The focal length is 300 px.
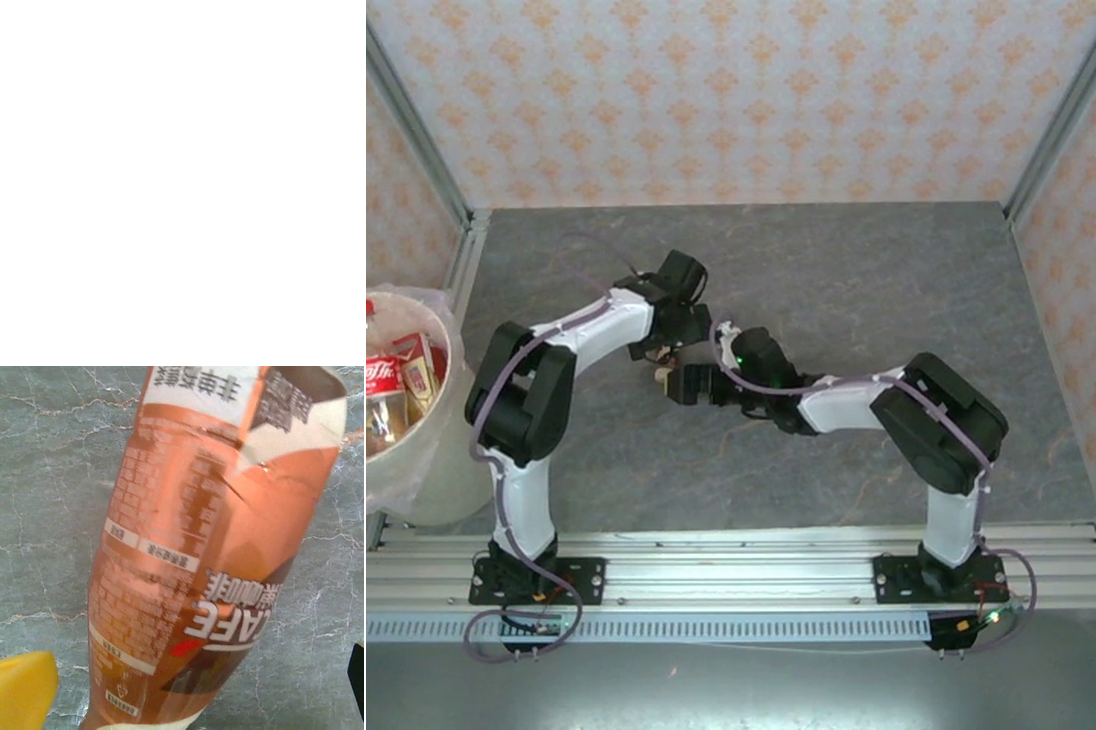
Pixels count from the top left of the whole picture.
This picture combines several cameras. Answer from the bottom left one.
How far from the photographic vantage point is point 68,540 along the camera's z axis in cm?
12.5

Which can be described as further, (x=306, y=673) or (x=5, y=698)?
(x=306, y=673)

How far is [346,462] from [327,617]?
71 mm

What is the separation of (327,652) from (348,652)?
0.42 inches

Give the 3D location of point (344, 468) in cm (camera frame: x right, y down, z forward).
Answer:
(7.3, -3.5, 12.9)

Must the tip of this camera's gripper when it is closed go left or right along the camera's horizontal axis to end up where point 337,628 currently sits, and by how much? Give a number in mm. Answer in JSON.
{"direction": "right", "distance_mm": 66}

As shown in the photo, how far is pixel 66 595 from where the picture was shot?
0.415ft

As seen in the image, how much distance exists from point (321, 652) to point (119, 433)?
132 mm

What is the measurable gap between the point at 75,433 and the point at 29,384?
2.6 cm

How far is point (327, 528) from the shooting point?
13.0 centimetres

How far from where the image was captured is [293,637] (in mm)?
133

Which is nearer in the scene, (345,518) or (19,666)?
(19,666)

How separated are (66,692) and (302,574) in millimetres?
115

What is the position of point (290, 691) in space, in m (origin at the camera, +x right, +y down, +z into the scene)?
(0.050, 0.066, 0.134)

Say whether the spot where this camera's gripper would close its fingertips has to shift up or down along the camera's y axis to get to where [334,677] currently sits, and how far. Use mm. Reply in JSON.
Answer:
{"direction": "down", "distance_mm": 26}

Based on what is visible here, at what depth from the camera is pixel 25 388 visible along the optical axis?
0.395 ft

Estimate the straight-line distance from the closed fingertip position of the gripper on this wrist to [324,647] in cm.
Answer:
7.3

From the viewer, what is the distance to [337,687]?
0.135m

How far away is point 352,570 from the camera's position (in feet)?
0.433

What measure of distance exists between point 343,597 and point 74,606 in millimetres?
119

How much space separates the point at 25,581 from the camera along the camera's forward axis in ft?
0.411

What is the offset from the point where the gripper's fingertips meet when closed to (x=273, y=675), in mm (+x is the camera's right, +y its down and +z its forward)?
(35, 23, 40)

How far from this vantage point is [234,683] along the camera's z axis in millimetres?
133

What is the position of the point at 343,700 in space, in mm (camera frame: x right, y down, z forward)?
(76, 72, 136)

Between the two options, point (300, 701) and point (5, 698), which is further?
point (300, 701)
